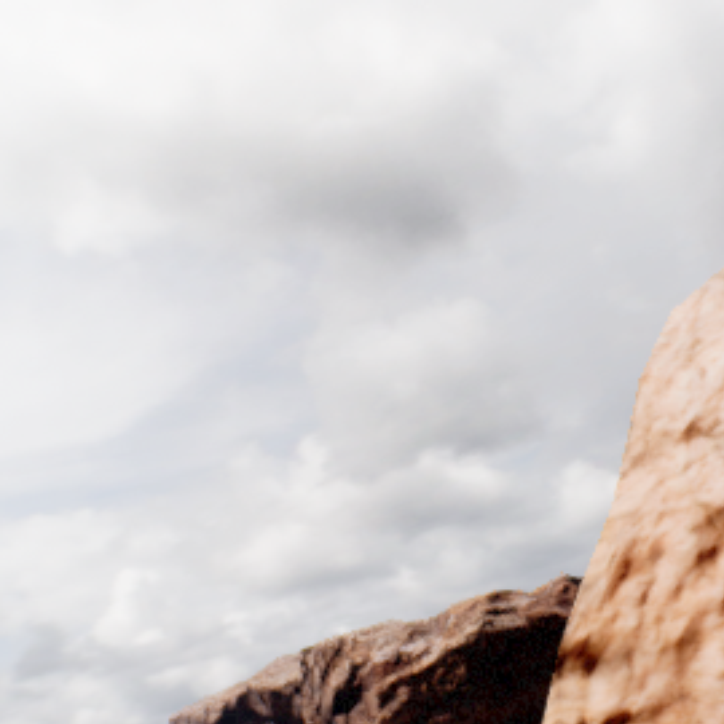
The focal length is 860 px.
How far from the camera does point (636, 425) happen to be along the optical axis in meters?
41.8

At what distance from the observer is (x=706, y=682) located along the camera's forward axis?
3174 cm

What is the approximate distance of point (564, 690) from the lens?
117 ft

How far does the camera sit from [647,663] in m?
33.9
